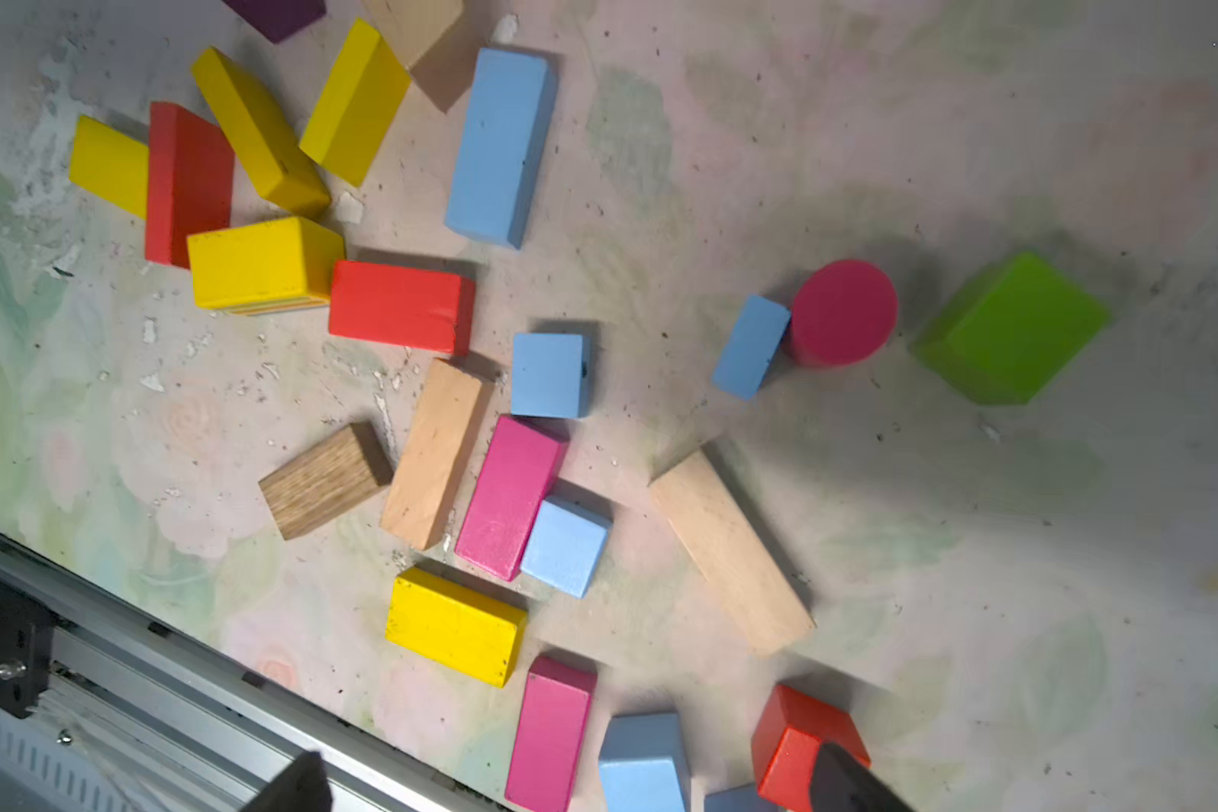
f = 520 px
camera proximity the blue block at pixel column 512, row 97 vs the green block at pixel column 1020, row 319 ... The green block.
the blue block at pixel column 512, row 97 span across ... 1.2 in.
